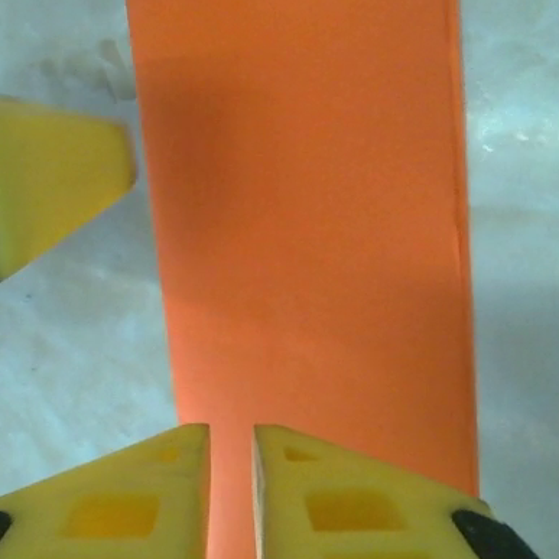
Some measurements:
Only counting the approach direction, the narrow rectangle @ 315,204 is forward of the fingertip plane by 2.7 in.
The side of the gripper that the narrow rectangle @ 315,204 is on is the right.
